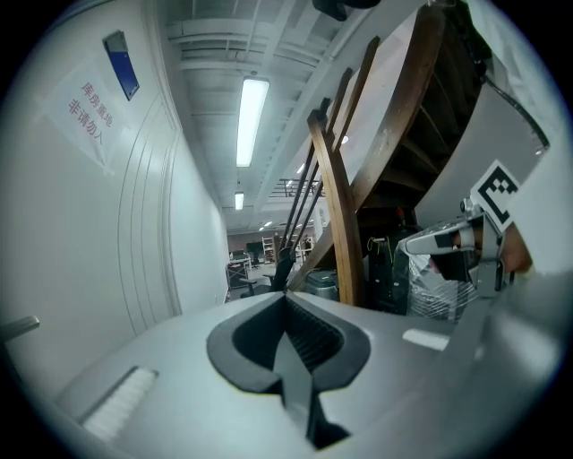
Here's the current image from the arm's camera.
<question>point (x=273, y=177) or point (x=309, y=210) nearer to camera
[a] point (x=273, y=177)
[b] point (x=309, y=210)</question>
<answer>b</answer>
